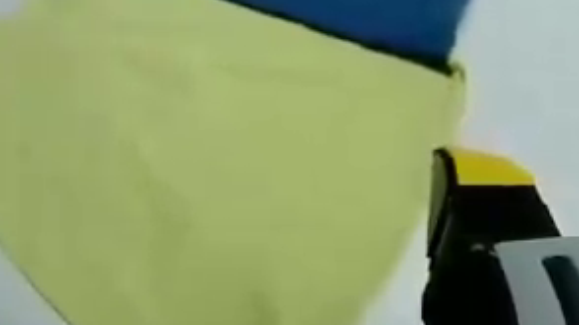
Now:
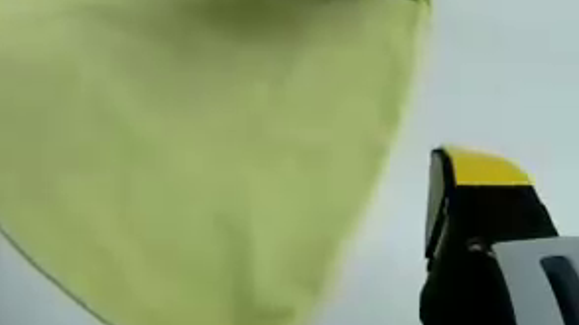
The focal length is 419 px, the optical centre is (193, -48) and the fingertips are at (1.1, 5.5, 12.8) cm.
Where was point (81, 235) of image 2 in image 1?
[104, 283]
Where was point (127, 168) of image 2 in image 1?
[150, 218]
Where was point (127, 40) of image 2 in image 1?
[155, 87]
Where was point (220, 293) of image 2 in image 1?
out of view
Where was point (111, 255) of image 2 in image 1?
[133, 304]
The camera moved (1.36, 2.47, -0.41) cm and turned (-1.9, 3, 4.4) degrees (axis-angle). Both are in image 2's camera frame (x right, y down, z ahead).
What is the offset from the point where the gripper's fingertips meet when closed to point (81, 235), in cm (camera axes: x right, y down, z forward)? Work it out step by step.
Same point in image 1: (104, 283)
Lens distortion: too large to triangulate
Depth by eye ≈ 16.0 cm
Right of the camera ≈ -5.3 cm
Down from the camera ≈ 13.4 cm
From the fingertips = (right, down, depth) - fingertips = (-5.3, 13.4, 16.0) - (1.1, 5.5, 12.8) = (-6.4, 7.9, 3.2) cm
Between the fingers? no
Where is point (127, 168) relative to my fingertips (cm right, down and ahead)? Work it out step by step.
Same point in image 1: (150, 218)
Lens distortion: too large to triangulate
Depth by eye ≈ 18.7 cm
Right of the camera ≈ -3.3 cm
Down from the camera ≈ 10.7 cm
From the fingertips = (right, down, depth) - fingertips = (-3.3, 10.7, 18.7) - (1.1, 5.5, 12.8) = (-4.4, 5.2, 5.9) cm
Between the fingers? no
